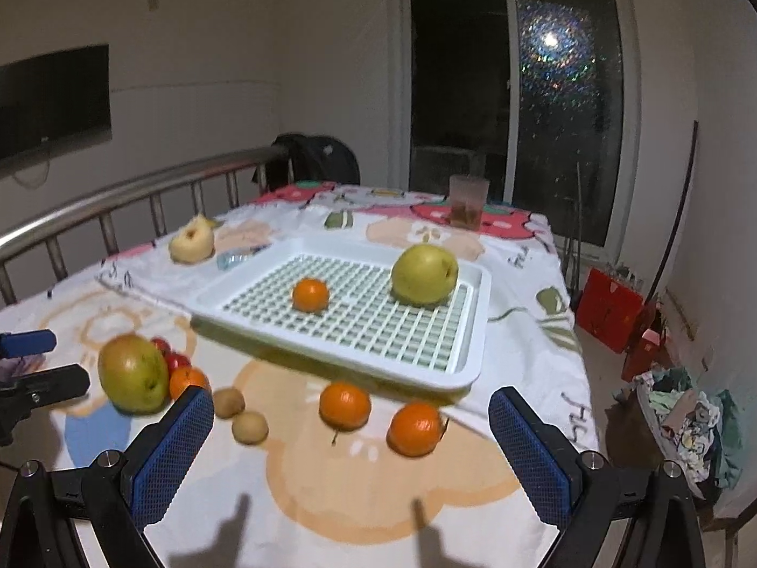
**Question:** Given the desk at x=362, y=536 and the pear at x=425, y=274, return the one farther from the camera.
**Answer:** The pear.

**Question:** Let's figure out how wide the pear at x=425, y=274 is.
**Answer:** 7.3 centimeters.

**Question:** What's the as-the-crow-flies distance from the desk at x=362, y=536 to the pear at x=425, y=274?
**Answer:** 25.7 centimeters.

